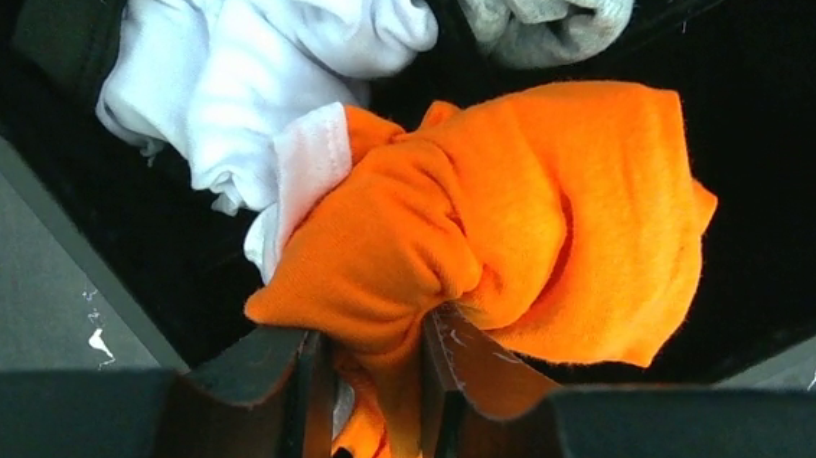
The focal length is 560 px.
Q1. Point to any underwear.
A1. column 531, row 218

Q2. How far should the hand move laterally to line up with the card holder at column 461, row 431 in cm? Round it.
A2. I can't spot any card holder.

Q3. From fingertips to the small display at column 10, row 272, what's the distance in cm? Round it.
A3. I don't see any small display in this image.

